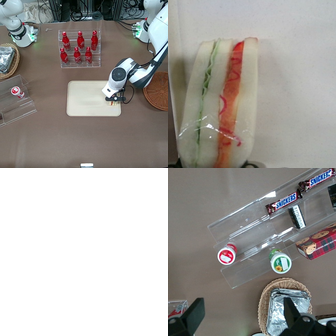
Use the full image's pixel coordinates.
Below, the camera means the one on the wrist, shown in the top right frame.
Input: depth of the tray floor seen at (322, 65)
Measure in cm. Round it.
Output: 18 cm.
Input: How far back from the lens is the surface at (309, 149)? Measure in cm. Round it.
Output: 20 cm.
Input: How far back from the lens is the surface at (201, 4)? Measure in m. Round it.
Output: 0.17 m.
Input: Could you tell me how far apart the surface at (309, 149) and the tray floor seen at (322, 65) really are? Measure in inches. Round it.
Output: 3 in.
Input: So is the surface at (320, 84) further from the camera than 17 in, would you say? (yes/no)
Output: No.
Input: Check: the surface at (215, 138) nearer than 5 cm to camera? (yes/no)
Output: No.
